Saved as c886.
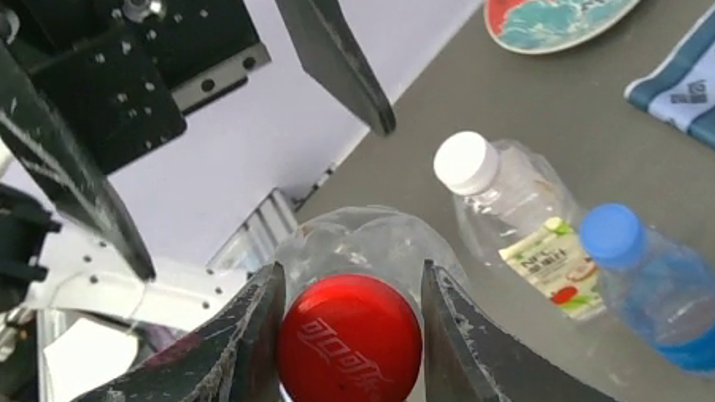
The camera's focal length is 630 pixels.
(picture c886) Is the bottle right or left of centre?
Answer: Right
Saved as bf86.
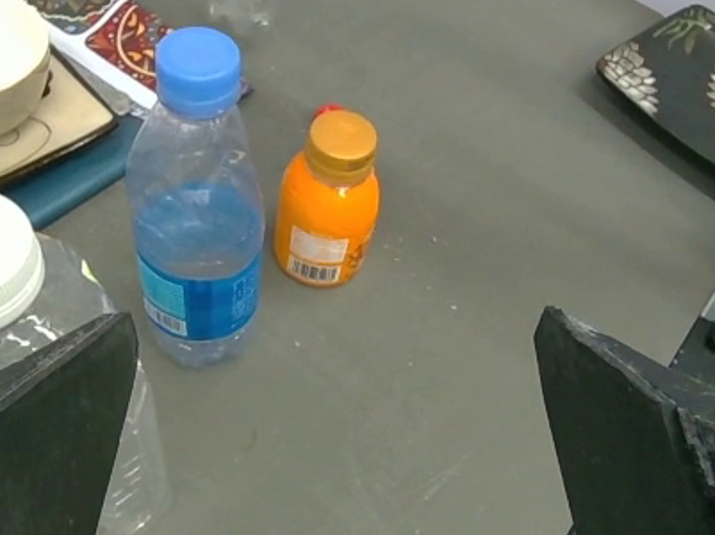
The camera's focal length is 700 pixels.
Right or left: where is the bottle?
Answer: Left
